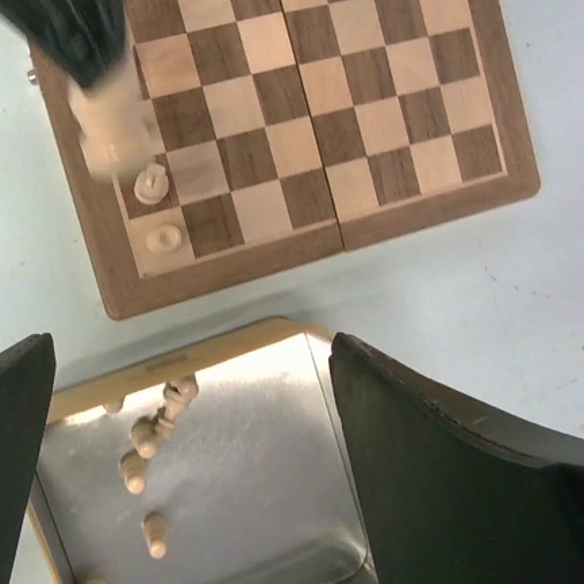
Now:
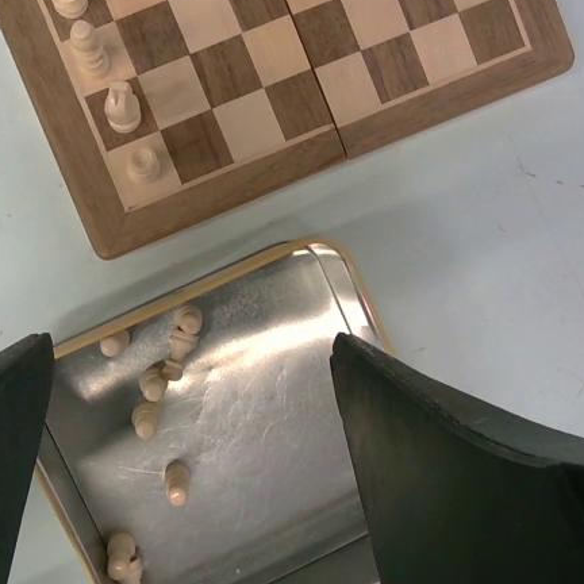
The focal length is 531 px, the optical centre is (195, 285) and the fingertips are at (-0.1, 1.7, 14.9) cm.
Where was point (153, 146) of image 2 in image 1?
[174, 221]
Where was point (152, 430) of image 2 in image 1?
[137, 481]
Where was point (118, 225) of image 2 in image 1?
[131, 289]
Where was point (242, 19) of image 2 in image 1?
[267, 114]
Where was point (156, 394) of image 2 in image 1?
[149, 452]
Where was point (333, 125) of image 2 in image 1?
[335, 220]
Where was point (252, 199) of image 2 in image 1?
[256, 278]
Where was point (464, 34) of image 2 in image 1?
[454, 154]
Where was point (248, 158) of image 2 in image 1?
[257, 241]
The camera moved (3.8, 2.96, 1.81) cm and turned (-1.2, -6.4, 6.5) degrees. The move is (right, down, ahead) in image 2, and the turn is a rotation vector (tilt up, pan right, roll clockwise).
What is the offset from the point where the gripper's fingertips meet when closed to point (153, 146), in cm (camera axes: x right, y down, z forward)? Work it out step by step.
In image 1: (174, 221)
Lens distortion: small
With the camera's turn undone = (174, 221) rotated by (1.2, 6.4, -6.5) degrees = (226, 209)
Disparity in x = 226 - 153 = 73 px
Pixels from centre = 226 - 195 = 31 px
Depth = (focal length * move right - pixels from centre * move ahead) / disparity = (531 * 3.8 - 31 * 1.81) / 73 = (2017.8 - 56.11) / 73 = 1961.69 / 73 = 26.9 cm
Right of the camera = (x - centre x) * depth / focal length = (153 - 195) * 26.9 / 531 = -2.1 cm
Down from the camera = (y - centre y) * depth / focal length = (146 - 285) * 26.9 / 531 = -7.0 cm
Offset = (right, down, depth) - fingertips = (-2.1, -7.0, 26.9) - (-0.1, 1.7, 14.9) = (-2.0, -8.7, 12.0) cm
Between the fingers? no
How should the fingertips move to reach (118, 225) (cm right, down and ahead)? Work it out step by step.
In image 1: (131, 289)
Lens distortion: small
With the camera's turn undone = (131, 289) rotated by (1.2, 6.4, -6.5) degrees = (191, 282)
Disparity in x = 191 - 118 = 73 px
Pixels from centre = 191 - 195 = -4 px
Depth = (focal length * move right - pixels from centre * move ahead) / disparity = (531 * 3.8 - (-4) * 1.81) / 73 = (2017.8 - (-7.24)) / 73 = 2025.04 / 73 = 27.7 cm
Right of the camera = (x - centre x) * depth / focal length = (118 - 195) * 27.7 / 531 = -4.0 cm
Down from the camera = (y - centre y) * depth / focal length = (225 - 285) * 27.7 / 531 = -3.1 cm
Offset = (right, down, depth) - fingertips = (-4.0, -3.1, 27.7) - (-0.1, 1.7, 14.9) = (-3.9, -4.8, 12.8) cm
Between the fingers? no
